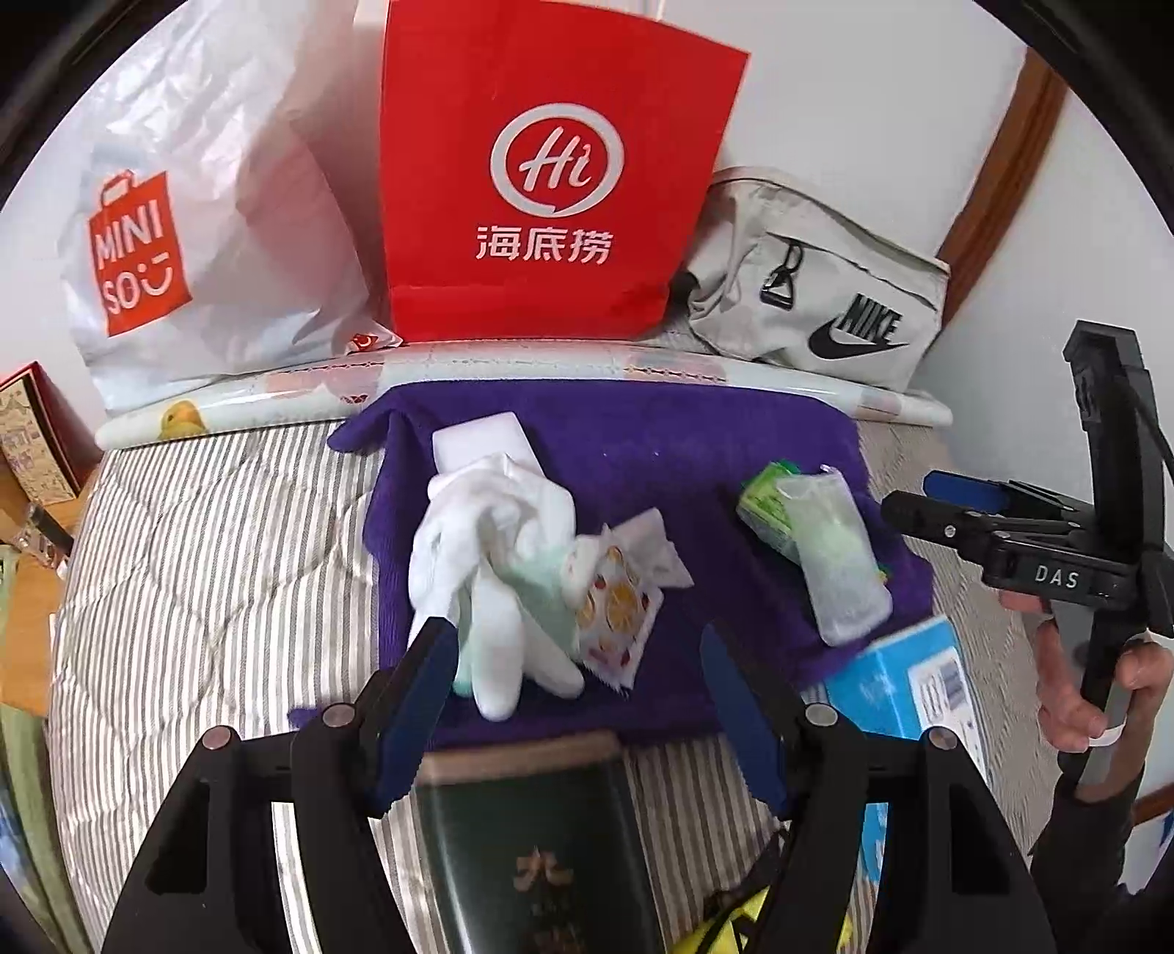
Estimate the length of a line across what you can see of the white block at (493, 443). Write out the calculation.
Actual span ≈ 5.4 cm
Edges: (431, 442), (529, 444)
Span in the image = √((529 - 431)² + (444 - 442)²) = 98 px
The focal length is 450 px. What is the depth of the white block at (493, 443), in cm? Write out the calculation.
Depth = focal length · actual span / span in the image = 450 · 5.4 / 98 = 24.8 cm
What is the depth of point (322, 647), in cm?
20.1
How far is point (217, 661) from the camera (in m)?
0.179
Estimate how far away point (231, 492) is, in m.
0.231
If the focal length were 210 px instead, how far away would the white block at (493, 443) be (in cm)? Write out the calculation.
Depth = focal length · actual span / span in the image = 210 · 5.4 / 98 = 11.6 cm
